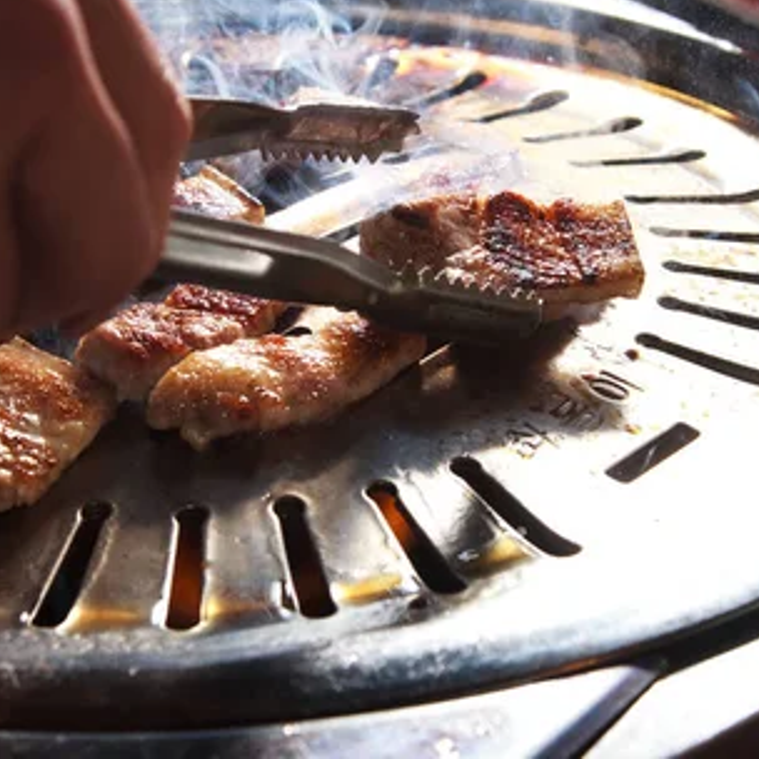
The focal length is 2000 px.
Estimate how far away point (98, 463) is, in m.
0.44
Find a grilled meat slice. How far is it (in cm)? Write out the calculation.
Pixel: (513, 245)
Edge pixels: (360, 225), (640, 263)
Apparent size = √((640 − 360)² + (263 − 225)²) = 283 px
Actual size ≈ 6.8 cm
Depth = focal length × actual size ÷ apparent size = 2000 × 6.8 ÷ 283 = 48.1 cm
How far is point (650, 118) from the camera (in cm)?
57.5
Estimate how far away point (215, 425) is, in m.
0.43
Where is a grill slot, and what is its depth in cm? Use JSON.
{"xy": [725, 365], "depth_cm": 47.2}
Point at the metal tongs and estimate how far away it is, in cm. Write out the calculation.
Pixel: (340, 280)
Edge pixels: (171, 240), (535, 325)
Apparent size = √((535 − 171)² + (325 − 240)²) = 374 px
Actual size ≈ 7.8 cm
Depth = focal length × actual size ÷ apparent size = 2000 × 7.8 ÷ 374 = 41.7 cm
